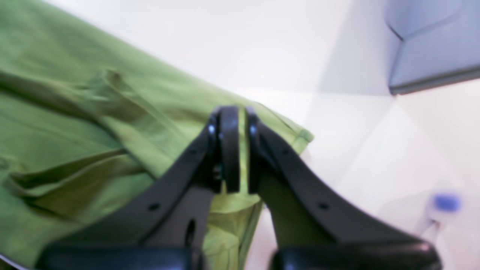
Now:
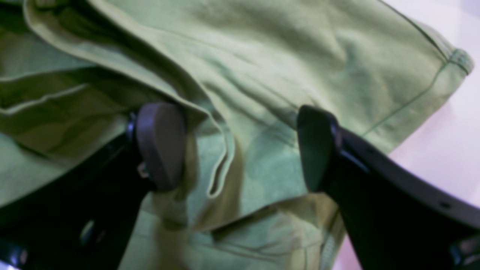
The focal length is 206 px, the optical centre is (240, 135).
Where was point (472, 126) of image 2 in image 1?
[332, 163]
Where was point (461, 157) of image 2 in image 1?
[327, 182]
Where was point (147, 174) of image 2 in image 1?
on the gripper
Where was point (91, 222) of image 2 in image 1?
on the gripper
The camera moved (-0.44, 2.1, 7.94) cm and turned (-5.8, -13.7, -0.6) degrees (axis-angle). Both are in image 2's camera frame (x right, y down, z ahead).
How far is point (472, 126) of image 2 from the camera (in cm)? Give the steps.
Match in image 1: (332, 163)
Lens distortion: too large to triangulate
Depth by eye ≈ 16.9 cm
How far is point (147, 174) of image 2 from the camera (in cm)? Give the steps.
Match in image 1: it moves with the camera, so can't triangulate
Depth by eye ≈ 7.8 cm
